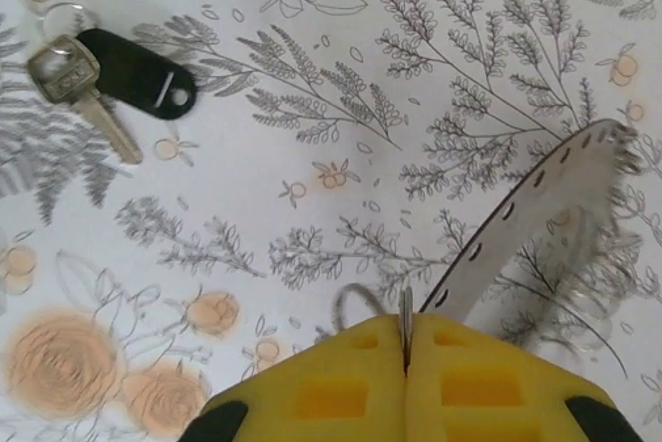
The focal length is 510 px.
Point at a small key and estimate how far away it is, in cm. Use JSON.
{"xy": [63, 68], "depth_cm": 18.7}
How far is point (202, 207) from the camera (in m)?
0.20
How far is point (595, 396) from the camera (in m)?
0.06
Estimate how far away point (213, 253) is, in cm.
19.7
